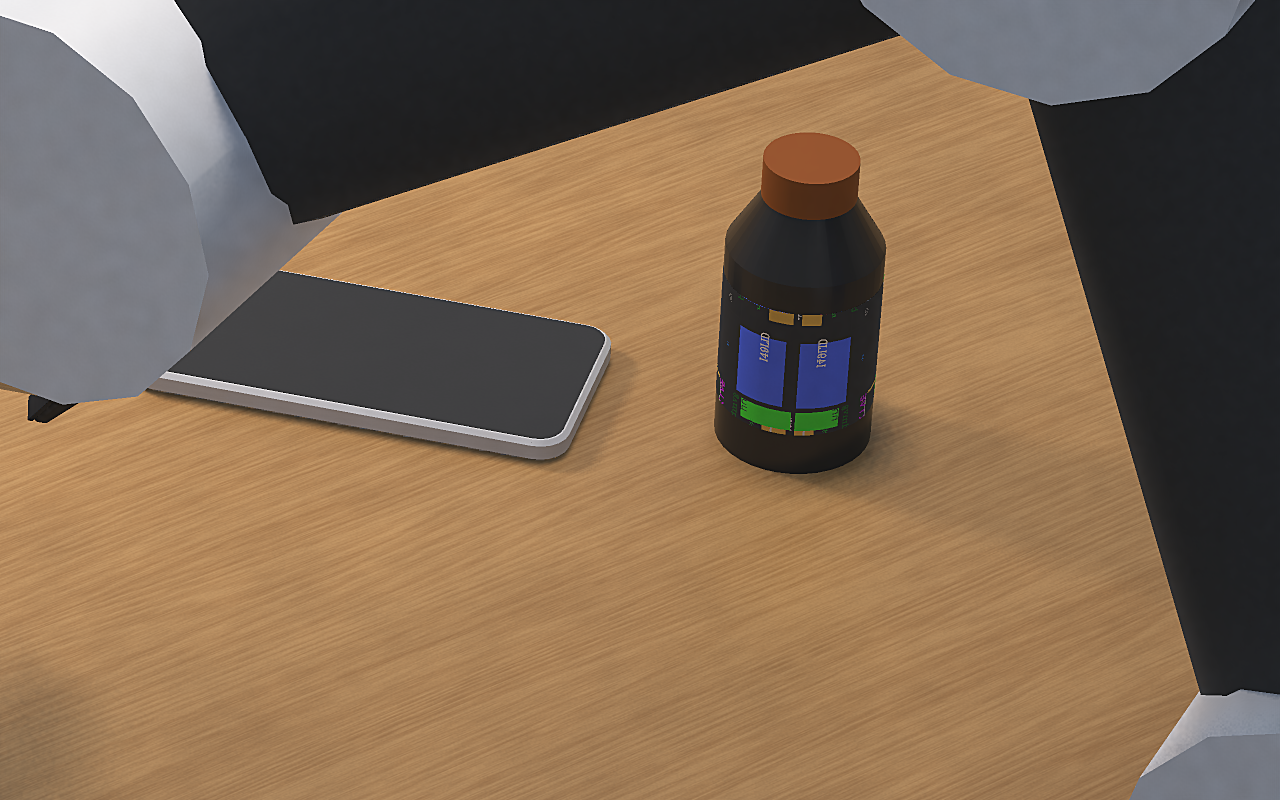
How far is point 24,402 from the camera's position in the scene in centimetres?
147.6

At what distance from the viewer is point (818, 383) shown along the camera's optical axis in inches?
56.75

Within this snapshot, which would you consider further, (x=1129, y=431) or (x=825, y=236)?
(x=825, y=236)

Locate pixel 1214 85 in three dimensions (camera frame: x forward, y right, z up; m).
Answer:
(1.005, 0.125, 0.068)

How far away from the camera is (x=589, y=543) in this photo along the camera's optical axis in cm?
142.6

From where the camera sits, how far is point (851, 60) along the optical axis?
1671 millimetres

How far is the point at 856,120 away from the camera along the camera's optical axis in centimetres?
163.8

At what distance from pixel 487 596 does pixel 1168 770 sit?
1.198 ft

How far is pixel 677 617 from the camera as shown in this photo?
139.8 cm

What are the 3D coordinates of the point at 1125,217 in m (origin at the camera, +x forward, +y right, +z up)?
(1.030, 0.108, 0.041)

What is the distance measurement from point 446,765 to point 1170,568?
31.2 cm

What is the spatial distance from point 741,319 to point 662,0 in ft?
1.333

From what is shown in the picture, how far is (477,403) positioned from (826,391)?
11.3 cm

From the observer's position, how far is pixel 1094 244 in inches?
41.07

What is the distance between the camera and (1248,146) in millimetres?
1012

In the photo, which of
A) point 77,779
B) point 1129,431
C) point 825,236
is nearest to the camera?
point 1129,431

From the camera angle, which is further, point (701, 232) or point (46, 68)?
point (701, 232)
